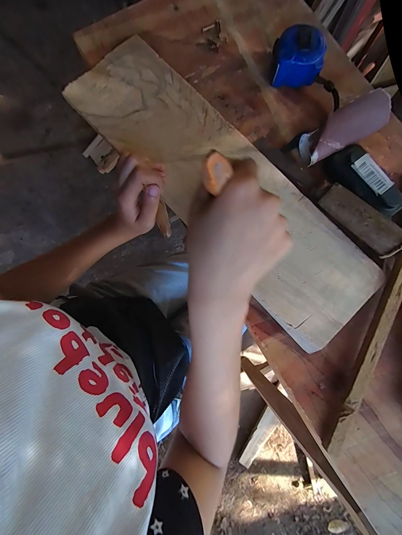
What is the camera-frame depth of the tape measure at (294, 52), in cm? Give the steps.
Edge pixels: (298, 23), (298, 88)
Physical span across the view ≈ 8.4 cm
Span in pixels = 88 - 23 = 65 px
Focal length ≈ 230 px
Depth = focal length * physical span / span in pixels = 230 * 8.4 / 65 = 29.7 cm
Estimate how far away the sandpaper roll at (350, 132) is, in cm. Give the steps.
Edge pixels: (298, 152), (391, 99)
Physical span across the view ≈ 12.9 cm
Span in pixels = sqrt((391 - 298)^2 + (152 - 99)^2) = 107 px
Depth = focal length * physical span / span in pixels = 230 * 12.9 / 107 = 27.7 cm
